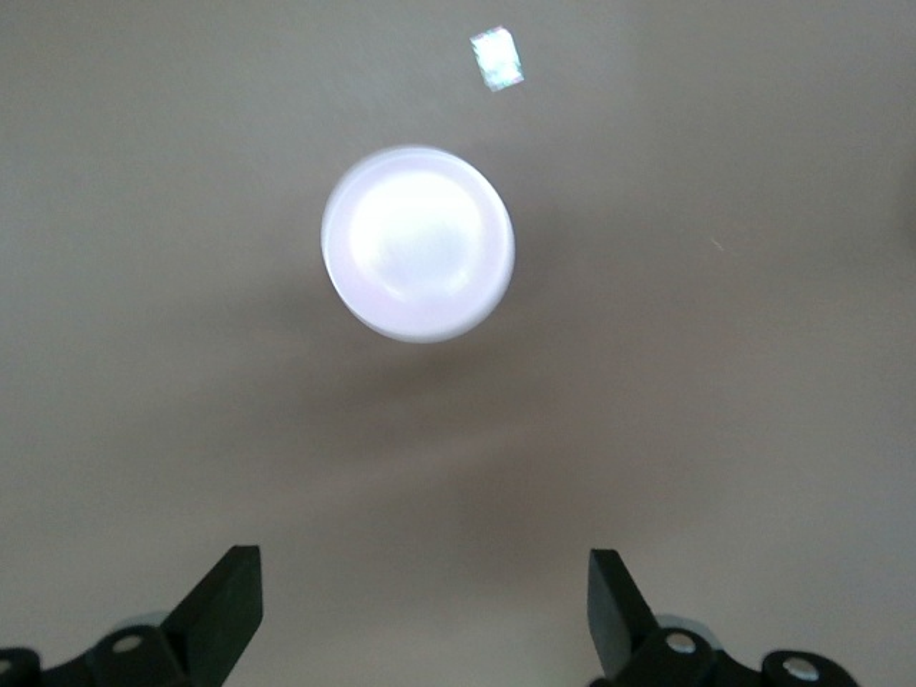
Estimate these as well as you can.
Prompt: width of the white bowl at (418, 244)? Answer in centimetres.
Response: 13.2 cm

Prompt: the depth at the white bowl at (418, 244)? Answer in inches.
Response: 15.6 in

